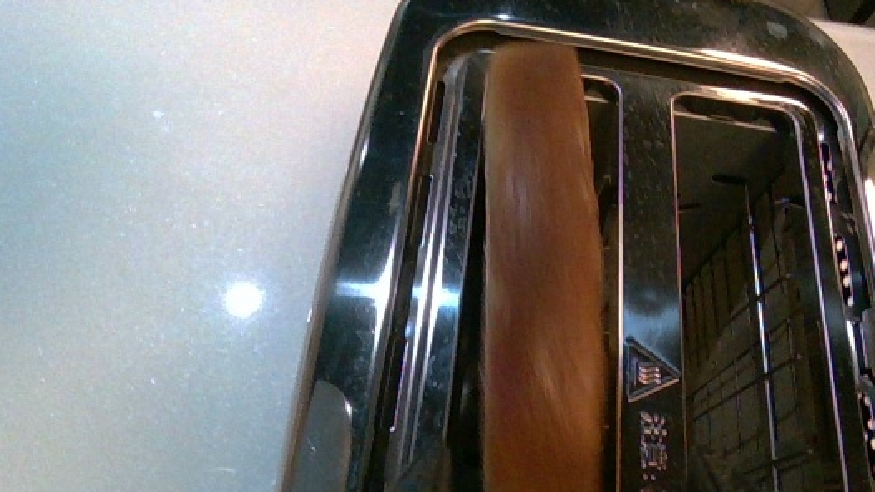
[request] Tell me how much farther the gripper must advance to line up with the toaster @ [650, 27]. No need to be exact.
[reply] around 14 centimeters
[request] Measure how far the bread @ [543, 290] is from the gripper's fingertips. No need to be exact.
[reply] around 3 centimeters
[request] left or right of the jaws: the toaster @ [650, 27]
[reply] right
